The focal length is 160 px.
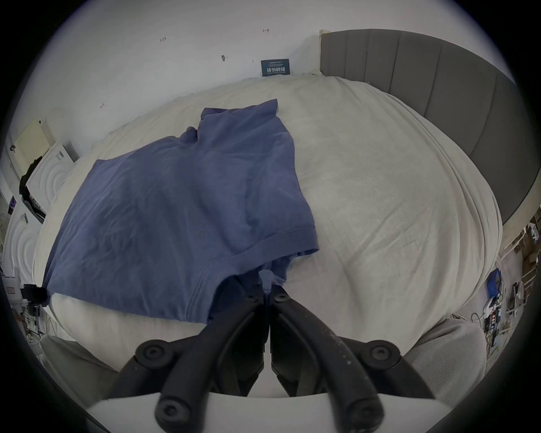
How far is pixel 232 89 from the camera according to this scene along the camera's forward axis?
49.4cm

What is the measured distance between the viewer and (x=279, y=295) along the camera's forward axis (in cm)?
8.8

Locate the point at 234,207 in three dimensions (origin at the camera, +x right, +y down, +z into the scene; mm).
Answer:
(-38, -10, 162)

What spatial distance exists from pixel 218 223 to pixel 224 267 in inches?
1.91

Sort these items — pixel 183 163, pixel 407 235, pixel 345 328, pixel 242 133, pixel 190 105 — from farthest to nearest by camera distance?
pixel 190 105 → pixel 242 133 → pixel 183 163 → pixel 407 235 → pixel 345 328

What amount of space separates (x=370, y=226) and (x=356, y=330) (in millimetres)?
99

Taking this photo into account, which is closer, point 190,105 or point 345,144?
point 345,144

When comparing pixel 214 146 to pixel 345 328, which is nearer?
pixel 345 328

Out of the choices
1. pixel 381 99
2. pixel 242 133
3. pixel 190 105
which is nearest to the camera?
pixel 242 133

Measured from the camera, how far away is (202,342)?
0.047 m

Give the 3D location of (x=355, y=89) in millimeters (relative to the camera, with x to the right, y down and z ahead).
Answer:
(270, -406, 354)

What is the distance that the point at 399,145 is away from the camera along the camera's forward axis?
20.1 cm

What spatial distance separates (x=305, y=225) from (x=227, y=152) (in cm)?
15.3

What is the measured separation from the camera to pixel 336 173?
0.179m

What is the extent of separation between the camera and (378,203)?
0.493 feet

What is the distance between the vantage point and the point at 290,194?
0.153 meters

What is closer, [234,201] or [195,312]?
[195,312]

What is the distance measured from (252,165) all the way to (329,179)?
0.094 m

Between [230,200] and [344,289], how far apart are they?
0.142 m

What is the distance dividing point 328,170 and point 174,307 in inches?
8.87

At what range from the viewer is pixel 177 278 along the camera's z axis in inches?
5.11

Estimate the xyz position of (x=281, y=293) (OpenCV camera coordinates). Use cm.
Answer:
(0.6, 4.7, 9.2)

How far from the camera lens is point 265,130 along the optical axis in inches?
8.69
